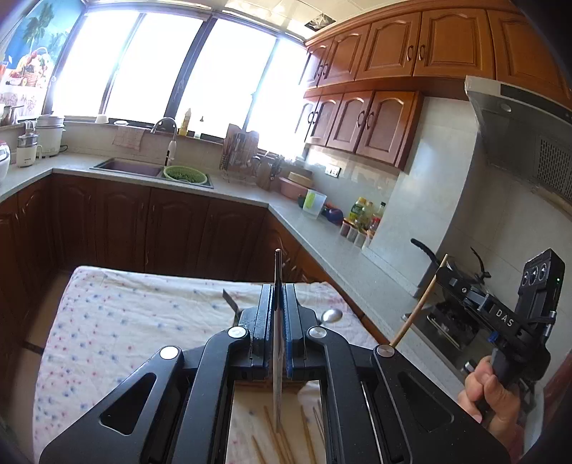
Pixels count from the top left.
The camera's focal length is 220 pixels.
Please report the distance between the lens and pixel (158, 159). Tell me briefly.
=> Maybe 1.44 metres.
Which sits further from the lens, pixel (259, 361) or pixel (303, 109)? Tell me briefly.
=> Pixel (303, 109) is further.
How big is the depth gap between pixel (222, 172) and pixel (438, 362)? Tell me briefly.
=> About 1.23 metres.
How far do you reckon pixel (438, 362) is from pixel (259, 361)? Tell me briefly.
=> The distance is about 0.64 metres.
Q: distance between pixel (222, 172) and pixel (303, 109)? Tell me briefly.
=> Around 0.88 metres.
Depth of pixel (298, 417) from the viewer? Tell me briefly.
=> Pixel (298, 417) sits about 0.29 metres away.
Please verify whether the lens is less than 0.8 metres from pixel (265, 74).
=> No
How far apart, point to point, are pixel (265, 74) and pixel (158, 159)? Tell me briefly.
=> Looks like 1.19 metres.
